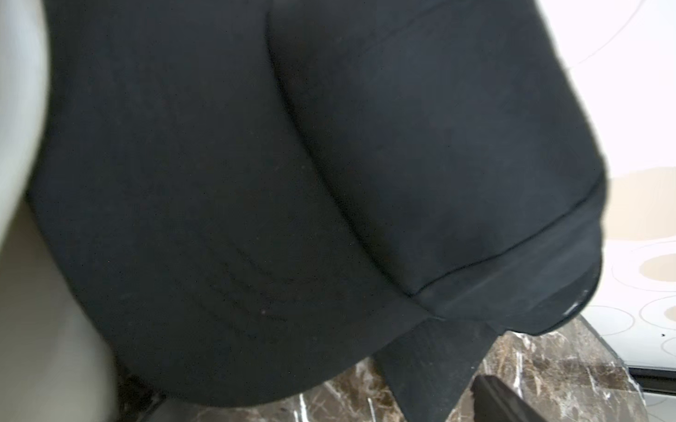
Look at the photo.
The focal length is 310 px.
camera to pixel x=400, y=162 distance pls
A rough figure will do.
It's roughly 11cm from the lens.
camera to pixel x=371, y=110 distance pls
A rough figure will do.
It's roughly 10cm from the lens.
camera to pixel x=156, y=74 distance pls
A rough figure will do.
It's roughly 9cm from the lens.
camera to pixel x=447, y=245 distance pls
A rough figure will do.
It's roughly 12cm from the lens.
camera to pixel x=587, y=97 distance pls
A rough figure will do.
It's roughly 24cm from the lens.
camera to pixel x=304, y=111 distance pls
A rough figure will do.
It's roughly 11cm from the lens.
